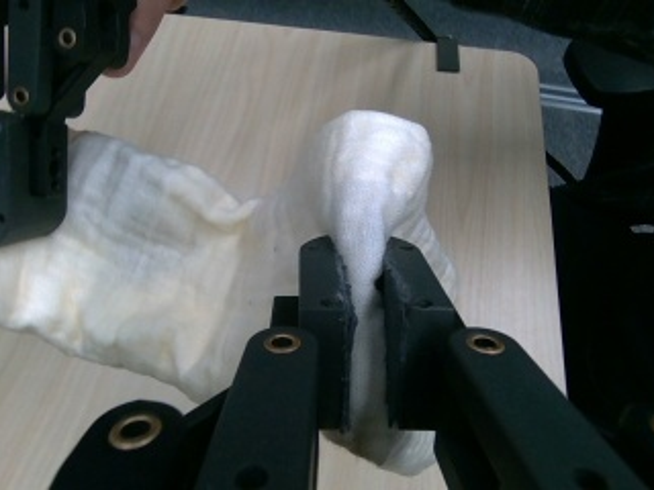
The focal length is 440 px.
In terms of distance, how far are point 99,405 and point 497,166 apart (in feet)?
1.103

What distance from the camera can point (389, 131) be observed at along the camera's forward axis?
121mm

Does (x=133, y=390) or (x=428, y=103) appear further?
(x=428, y=103)

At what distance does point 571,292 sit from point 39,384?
1.266 feet

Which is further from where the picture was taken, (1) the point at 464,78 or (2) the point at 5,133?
(1) the point at 464,78

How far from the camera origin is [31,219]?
0.130 meters

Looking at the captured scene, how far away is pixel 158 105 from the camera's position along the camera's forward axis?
0.391 metres

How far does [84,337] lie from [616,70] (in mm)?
435

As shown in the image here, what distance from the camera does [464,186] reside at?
1.154ft

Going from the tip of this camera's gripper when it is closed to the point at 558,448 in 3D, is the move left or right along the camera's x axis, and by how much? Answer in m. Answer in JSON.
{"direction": "right", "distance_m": 0.019}

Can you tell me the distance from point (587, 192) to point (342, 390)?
0.402 metres

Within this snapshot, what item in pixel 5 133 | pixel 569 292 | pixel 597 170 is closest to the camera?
pixel 5 133

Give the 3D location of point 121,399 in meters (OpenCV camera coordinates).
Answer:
(-0.127, 0.095, 0.268)

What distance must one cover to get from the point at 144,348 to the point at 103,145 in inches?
2.85

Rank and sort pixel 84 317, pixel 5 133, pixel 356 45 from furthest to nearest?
pixel 356 45 → pixel 84 317 → pixel 5 133

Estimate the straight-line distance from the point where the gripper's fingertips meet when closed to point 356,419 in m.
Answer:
0.038

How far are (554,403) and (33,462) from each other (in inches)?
11.68

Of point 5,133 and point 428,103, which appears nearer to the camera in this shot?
point 5,133

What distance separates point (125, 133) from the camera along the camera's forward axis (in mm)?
373

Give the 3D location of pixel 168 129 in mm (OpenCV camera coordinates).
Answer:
(-136, -100, 376)

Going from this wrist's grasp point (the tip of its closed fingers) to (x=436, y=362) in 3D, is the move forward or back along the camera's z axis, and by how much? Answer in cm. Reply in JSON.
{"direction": "back", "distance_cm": 3.4}

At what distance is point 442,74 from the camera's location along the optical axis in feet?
1.363

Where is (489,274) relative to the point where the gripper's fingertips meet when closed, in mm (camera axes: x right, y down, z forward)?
(107, 14, 203)

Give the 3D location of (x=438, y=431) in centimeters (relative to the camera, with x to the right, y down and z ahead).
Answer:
(2.0, 3.3, 7.9)

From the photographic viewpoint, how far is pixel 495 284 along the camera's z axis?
0.311 metres

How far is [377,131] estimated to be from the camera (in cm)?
12.0

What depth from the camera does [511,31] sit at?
143.1 cm
